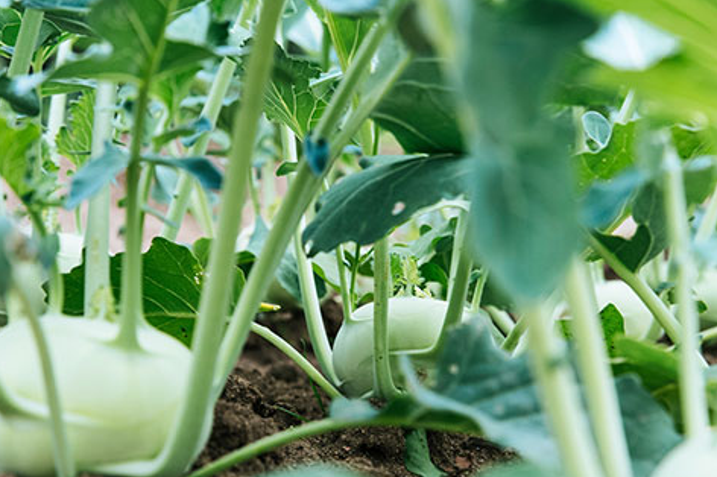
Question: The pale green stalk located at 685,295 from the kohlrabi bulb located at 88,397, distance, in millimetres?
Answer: Estimated: 211 mm.

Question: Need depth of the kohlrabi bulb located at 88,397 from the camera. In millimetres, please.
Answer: 534 mm from the camera.

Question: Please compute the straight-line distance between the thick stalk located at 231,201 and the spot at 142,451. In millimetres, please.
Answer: Somewhere around 103 mm.

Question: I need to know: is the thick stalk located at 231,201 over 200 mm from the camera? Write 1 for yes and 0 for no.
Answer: 1

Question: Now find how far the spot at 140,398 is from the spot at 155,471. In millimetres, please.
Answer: Roughly 27 mm in a straight line.

